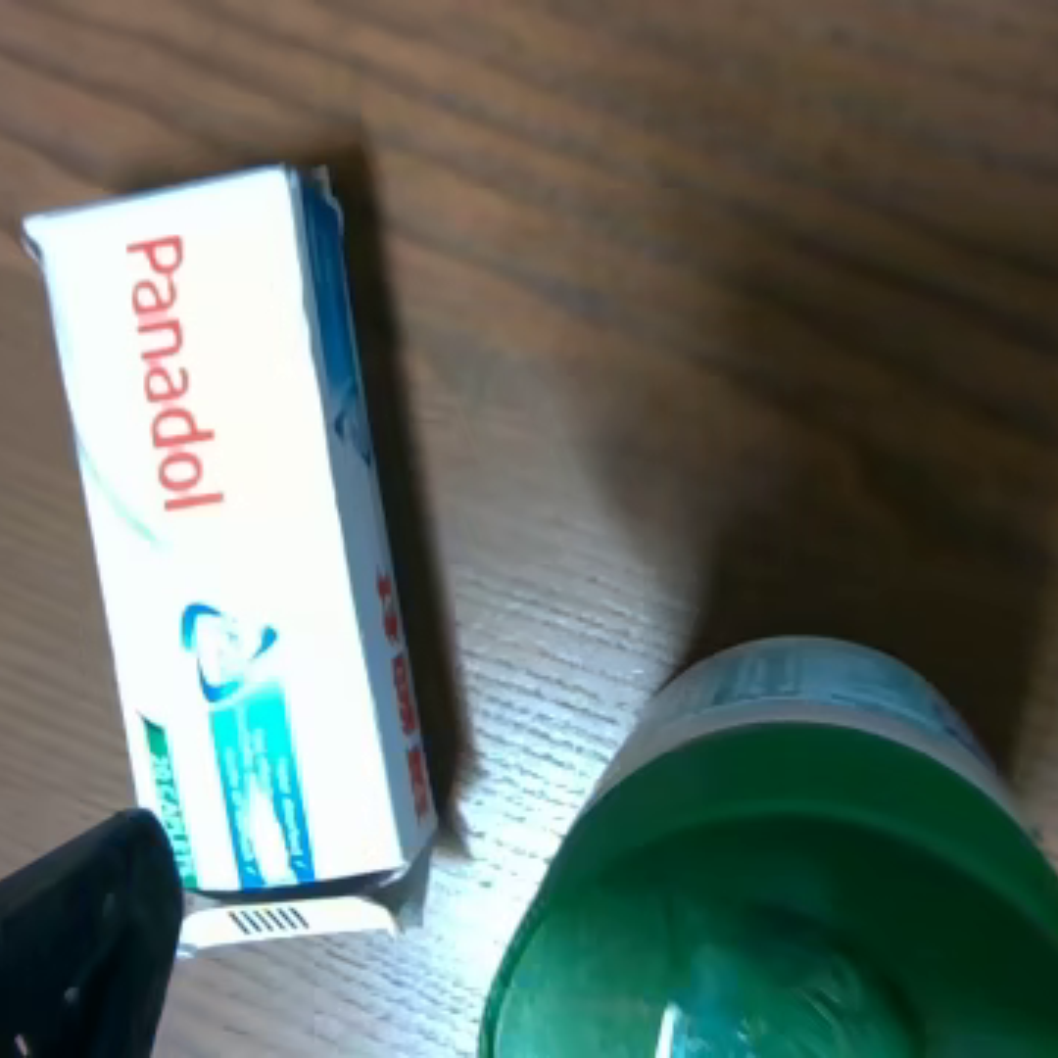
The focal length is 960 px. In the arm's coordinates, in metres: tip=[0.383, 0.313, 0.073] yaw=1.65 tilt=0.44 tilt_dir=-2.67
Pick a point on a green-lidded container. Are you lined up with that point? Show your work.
Green-lidded container: at (803, 900)
Where the gripper would land: (632, 875)
Offset right in the image ≈ 0.017 m
Offset up in the image ≈ 0.001 m
Image right, in the arm's axes = (cos(yaw), sin(yaw)) = (cos(1.65), sin(1.65)) = (-0.079, 0.997)
Image up, in the arm's axes = (-sin(yaw), cos(yaw)) = (-0.997, -0.079)
Move = offset right · image right + offset up · image up = 0.017 · (-0.079, 0.997) + 0.001 · (-0.997, -0.079) = (-0.002, 0.017) m
Target = tip + move = (0.383, 0.313) + (-0.002, 0.017) = (0.381, 0.330) m
Length of the move = √((-0.002)² + 0.017²) = 0.017 m
Lined up (within 0.02 m)? 0.017 < 0.02, so yes
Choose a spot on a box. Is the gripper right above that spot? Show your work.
Box: at (189, 268)
Where the gripper would land: (632, 875)
Offset right in the image ≈ -0.085 m
Offset up in the image ≈ 0.076 m
Image right, in the arm's axes = (cos(yaw), sin(yaw)) = (cos(1.65), sin(1.65)) = (-0.079, 0.997)
Image up, in the arm's axes = (-sin(yaw), cos(yaw)) = (-0.997, -0.079)
Move = offset right · image right + offset up · image up = -0.085 · (-0.079, 0.997) + 0.076 · (-0.997, -0.079) = (-0.069, -0.091) m
Target = tip + move = (0.383, 0.313) + (-0.069, -0.091) = (0.314, 0.222) m
Length of the move = √((-0.069)² + (-0.091)²) = 0.114 m
Lined up (within 0.02 m)? 0.114 ≥ 0.02, so no
